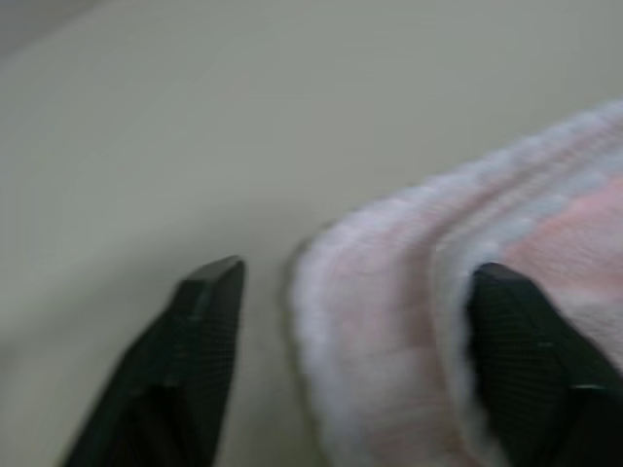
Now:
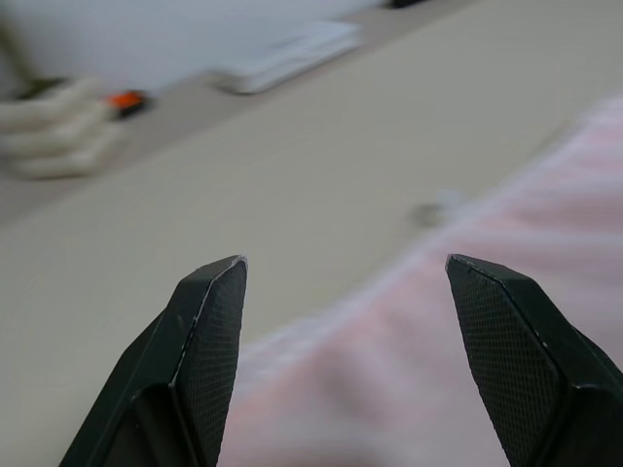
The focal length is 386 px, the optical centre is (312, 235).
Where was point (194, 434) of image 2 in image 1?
on the gripper
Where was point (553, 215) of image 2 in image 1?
out of view
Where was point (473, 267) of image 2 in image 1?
on the gripper
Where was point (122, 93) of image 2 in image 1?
out of view
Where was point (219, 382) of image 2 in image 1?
on the gripper
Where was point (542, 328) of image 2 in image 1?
on the gripper
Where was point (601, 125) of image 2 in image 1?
out of view
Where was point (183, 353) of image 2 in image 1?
on the gripper
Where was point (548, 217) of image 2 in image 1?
out of view
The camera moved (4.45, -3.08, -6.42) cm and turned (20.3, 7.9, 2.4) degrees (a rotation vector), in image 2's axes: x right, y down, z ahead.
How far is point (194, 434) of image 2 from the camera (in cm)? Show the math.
In image 1: it moves with the camera, so can't triangulate
Depth by eye ≈ 6.3 cm
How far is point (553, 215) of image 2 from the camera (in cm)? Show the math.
In image 1: out of view, so can't triangulate
Depth by eye ≈ 21.8 cm
